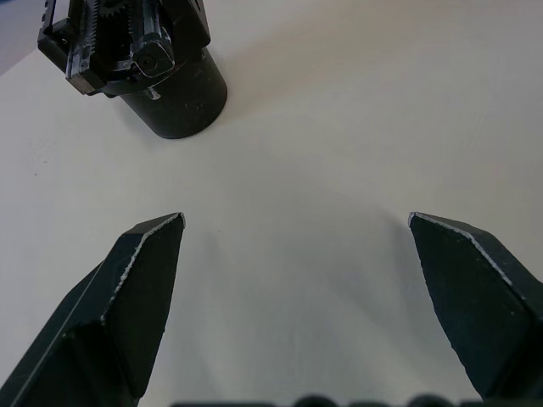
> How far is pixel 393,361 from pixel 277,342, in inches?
1.6 in
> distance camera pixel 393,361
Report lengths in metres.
0.106 m
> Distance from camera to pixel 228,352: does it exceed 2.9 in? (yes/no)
yes
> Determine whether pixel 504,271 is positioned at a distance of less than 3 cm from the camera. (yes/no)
no
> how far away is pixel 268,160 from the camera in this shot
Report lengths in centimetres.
16.0 cm
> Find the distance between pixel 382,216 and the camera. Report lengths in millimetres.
127 mm
